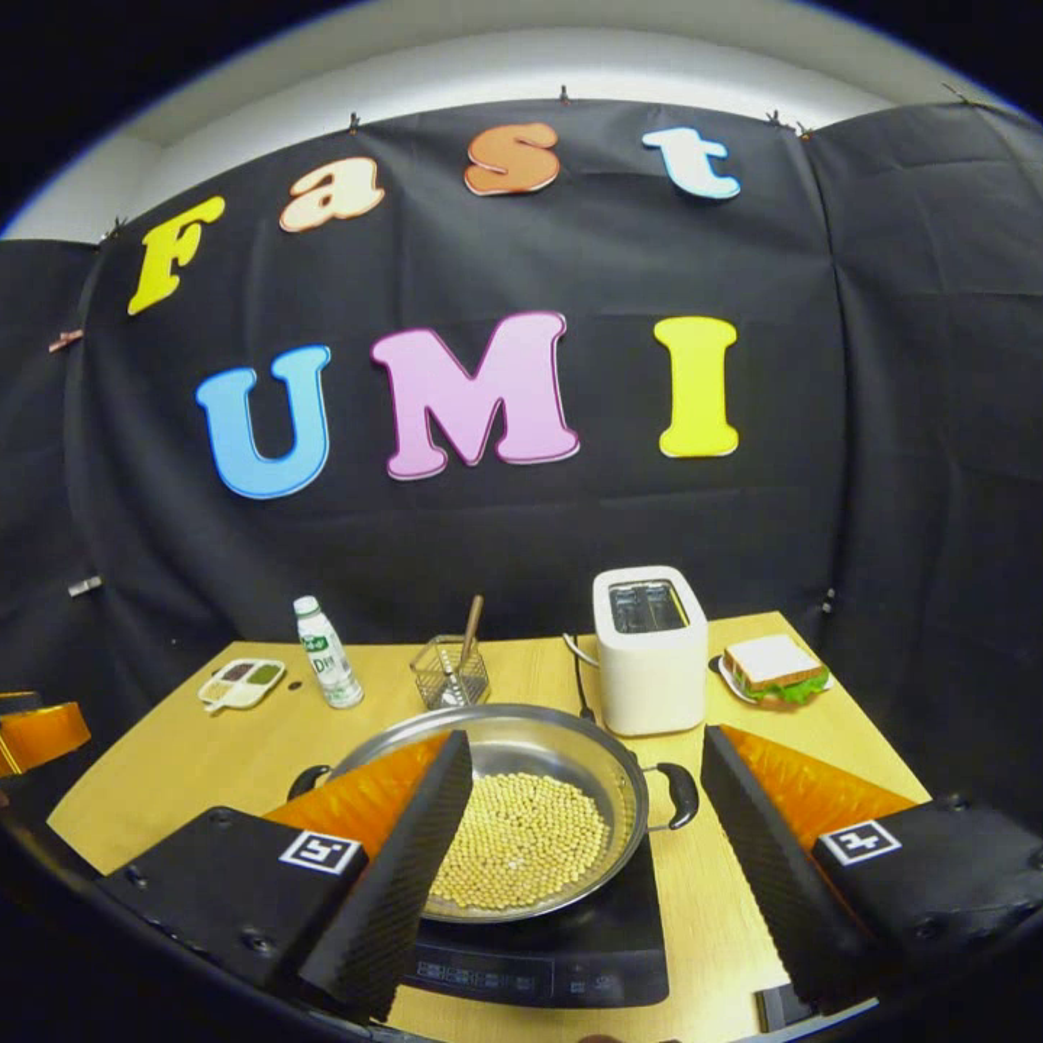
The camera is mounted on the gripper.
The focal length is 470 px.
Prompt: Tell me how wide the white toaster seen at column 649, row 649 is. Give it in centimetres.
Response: 12.2 cm

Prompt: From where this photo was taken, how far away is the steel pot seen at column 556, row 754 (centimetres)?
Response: 42.5 cm

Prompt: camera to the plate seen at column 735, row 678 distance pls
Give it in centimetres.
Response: 61.0 cm

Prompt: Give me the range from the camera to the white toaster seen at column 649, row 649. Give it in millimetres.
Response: 491 mm

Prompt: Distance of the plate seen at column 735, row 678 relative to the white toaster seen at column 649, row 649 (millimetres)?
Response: 208 mm

